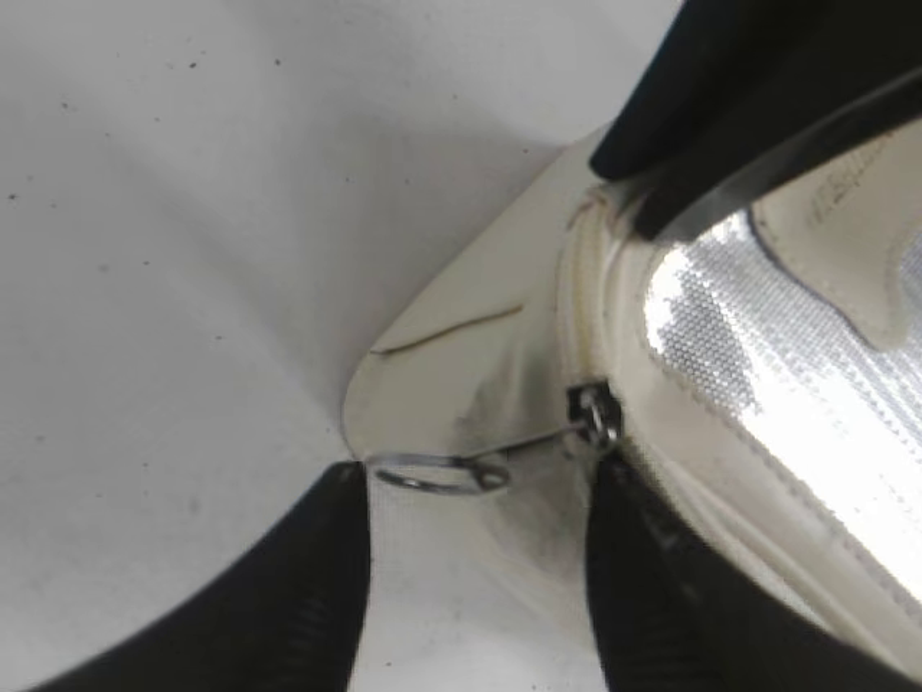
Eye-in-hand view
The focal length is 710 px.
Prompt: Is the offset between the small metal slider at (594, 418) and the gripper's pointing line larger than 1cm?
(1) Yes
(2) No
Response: (1)

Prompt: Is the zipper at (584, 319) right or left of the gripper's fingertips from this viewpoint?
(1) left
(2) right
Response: (2)

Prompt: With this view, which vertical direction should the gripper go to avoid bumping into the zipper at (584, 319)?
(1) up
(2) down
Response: (2)

